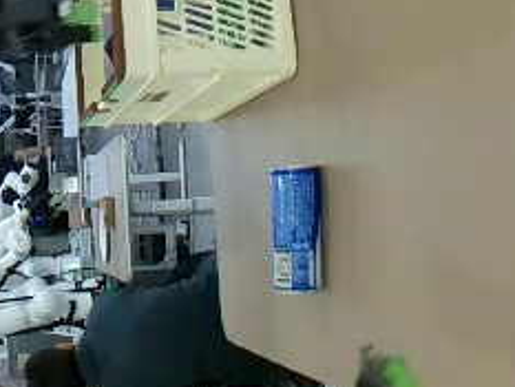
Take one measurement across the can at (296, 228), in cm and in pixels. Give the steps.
Physical span ≈ 13.4 cm
Endpoints: (296, 166), (296, 293)
Span in pixels = 293 - 166 = 127 px
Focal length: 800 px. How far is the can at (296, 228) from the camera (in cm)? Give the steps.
Distance from the camera = focal length * physical span / span in pixels = 800 * 13.4 / 127 = 84.4 cm
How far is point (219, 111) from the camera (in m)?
1.131
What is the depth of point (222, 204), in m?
1.220
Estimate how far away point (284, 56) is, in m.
0.873
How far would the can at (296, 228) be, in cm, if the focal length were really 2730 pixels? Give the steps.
Distance from the camera = focal length * physical span / span in pixels = 2730 * 13.4 / 127 = 288.0 cm
